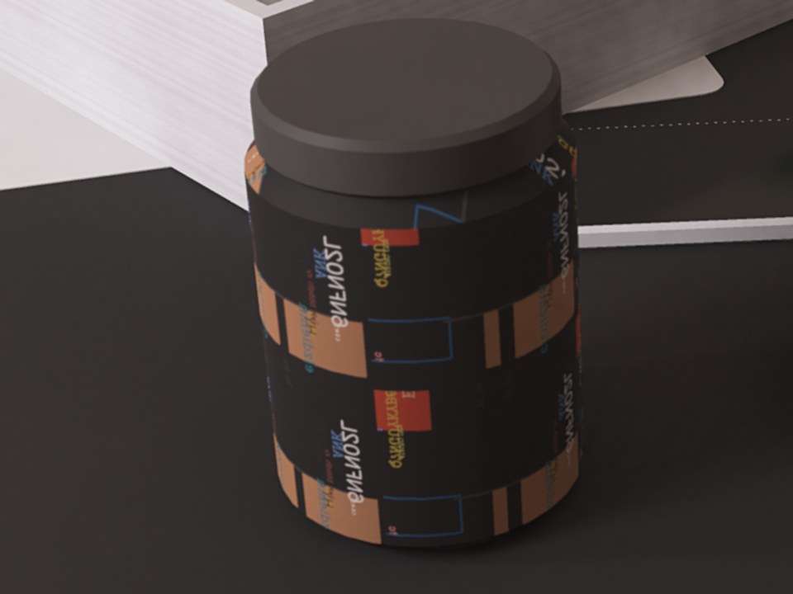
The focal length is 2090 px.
depth from camera for the jar at pixel (x=418, y=280)
I need it in millimetres.
Answer: 483 mm
What distance is point (x=491, y=310) from the camera at, in millimetres?
Answer: 491 mm
State how much farther from the camera point (x=783, y=230) is than point (x=505, y=476). I need it in millimetres.
Answer: 136 mm
Estimate the real-world distance between point (x=783, y=230) and the jar at pixel (x=418, y=280). I need it in millimetres.
Answer: 206 mm
What is the direct line distance between point (x=187, y=189) and point (x=439, y=6), in millimetres?
Answer: 107 mm
Point (x=505, y=476) is how far from point (x=734, y=362), in millimetres?
Answer: 109 mm
How much distance separates the camera from point (x=734, y=362), in millimetres?
Answer: 597 mm
Compute the depth of point (x=187, y=189) in camera coordinates. I need it in millimetres.
Answer: 714 mm
